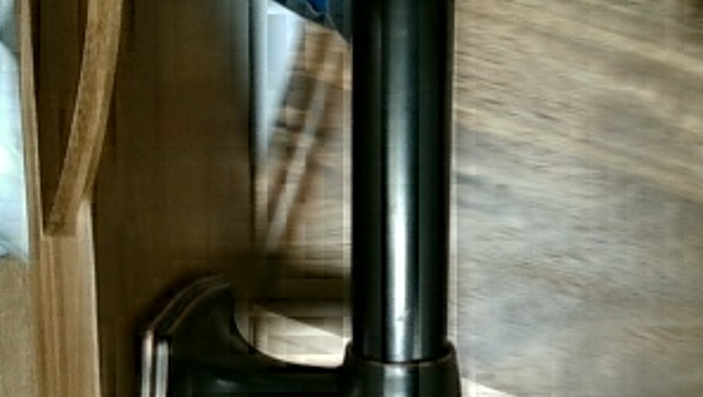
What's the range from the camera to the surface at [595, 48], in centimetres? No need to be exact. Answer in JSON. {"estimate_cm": 20}
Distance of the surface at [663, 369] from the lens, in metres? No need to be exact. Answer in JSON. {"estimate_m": 0.21}
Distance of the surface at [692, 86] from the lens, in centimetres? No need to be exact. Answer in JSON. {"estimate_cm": 20}
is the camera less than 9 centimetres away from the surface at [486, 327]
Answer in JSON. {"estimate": false}
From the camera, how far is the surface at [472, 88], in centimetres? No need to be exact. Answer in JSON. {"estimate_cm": 21}
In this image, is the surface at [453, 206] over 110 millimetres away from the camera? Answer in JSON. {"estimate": true}
